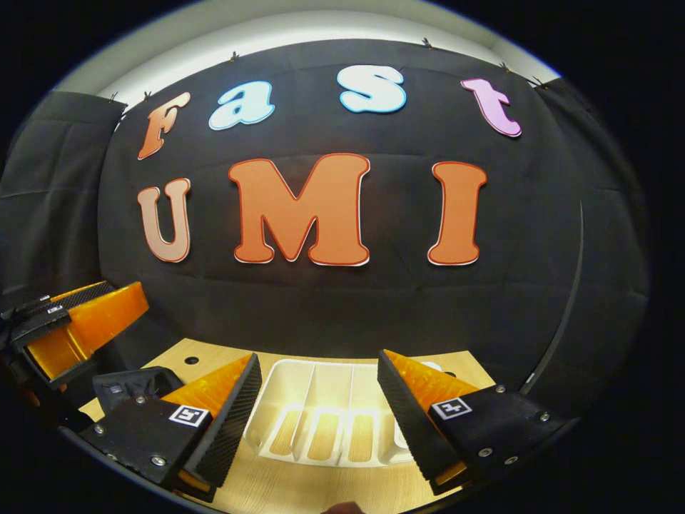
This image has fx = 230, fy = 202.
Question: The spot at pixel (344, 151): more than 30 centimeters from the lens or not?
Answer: Yes

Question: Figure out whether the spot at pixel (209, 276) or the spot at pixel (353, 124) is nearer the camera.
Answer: spot at pixel (353, 124)

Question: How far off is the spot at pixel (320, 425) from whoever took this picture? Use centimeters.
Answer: 39.9

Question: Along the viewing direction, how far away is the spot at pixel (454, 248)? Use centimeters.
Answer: 57.3

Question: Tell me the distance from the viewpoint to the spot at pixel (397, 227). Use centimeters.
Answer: 57.1

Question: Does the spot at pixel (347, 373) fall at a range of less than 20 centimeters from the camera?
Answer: No

